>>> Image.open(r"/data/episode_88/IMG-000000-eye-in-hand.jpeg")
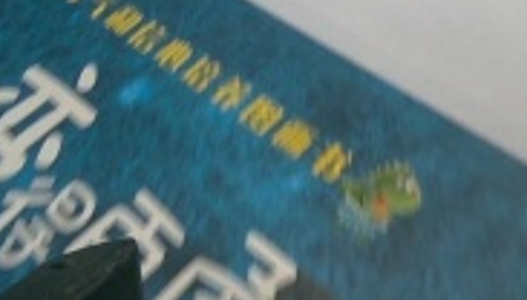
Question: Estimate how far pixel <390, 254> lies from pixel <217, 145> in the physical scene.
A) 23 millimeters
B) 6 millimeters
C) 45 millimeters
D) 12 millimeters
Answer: C

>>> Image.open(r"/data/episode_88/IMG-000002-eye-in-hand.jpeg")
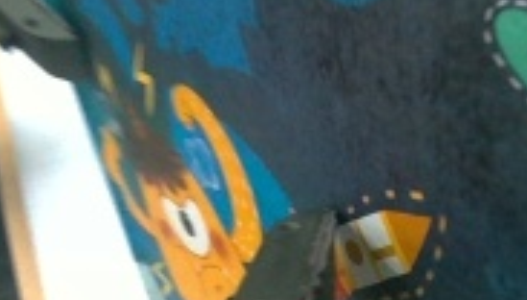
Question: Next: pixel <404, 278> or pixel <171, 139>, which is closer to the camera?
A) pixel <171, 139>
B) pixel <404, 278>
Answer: B

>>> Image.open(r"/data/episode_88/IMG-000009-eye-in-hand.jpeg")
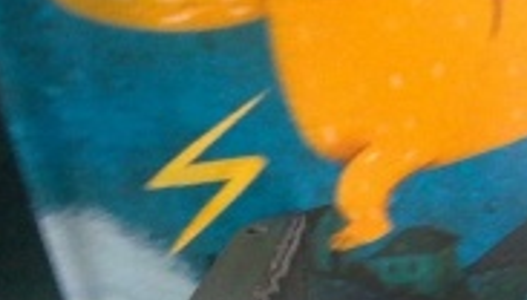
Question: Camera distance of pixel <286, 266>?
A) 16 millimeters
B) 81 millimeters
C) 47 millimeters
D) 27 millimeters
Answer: B

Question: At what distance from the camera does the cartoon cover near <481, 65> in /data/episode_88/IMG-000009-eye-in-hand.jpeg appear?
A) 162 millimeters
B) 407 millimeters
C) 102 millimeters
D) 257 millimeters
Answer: C

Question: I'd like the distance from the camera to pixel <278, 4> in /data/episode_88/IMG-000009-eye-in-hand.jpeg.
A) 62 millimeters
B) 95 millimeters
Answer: B

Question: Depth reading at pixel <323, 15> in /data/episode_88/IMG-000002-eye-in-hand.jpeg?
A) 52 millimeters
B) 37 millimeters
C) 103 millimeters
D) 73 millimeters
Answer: C

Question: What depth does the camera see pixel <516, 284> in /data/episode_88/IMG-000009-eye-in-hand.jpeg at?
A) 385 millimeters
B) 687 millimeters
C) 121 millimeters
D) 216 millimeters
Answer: C

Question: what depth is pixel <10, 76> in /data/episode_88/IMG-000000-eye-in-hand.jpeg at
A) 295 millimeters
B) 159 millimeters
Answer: B

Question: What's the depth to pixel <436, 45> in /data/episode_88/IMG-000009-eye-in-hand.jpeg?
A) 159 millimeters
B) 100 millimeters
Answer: B

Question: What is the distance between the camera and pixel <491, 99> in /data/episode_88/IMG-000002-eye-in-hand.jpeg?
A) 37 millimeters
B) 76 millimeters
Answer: B

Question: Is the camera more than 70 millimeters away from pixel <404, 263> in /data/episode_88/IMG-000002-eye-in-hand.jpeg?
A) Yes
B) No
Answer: A

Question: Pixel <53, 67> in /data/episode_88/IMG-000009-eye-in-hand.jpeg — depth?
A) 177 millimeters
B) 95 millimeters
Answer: B

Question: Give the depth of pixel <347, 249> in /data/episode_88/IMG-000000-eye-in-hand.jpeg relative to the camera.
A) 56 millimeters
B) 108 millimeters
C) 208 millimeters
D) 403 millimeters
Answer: B

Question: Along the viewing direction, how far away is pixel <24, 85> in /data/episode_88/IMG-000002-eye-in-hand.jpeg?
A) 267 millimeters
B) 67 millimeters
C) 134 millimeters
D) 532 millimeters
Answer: D

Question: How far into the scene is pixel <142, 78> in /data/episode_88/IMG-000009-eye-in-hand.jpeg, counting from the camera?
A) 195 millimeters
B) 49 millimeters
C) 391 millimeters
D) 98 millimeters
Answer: D

